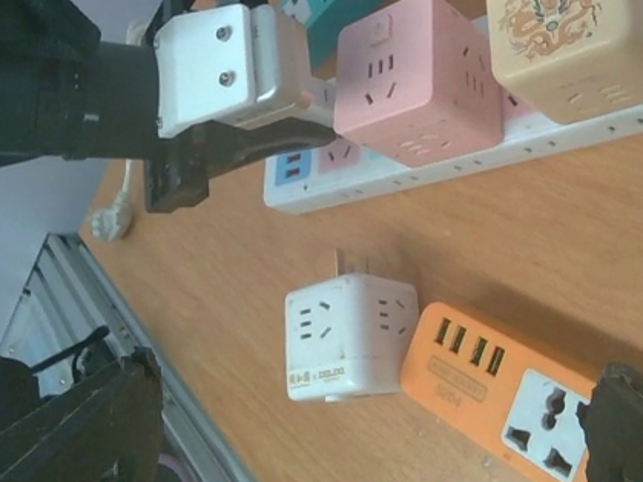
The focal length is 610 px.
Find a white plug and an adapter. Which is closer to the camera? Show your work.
White plug: at (349, 321), depth ≈ 29.5 cm
Adapter: at (516, 401), depth ≈ 25.4 cm
Depths: 25.4 < 29.5
Closer to the camera: adapter
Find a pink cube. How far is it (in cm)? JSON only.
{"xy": [421, 97], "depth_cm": 25.6}
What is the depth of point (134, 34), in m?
0.605
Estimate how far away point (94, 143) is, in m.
0.273
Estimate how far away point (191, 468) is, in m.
0.428
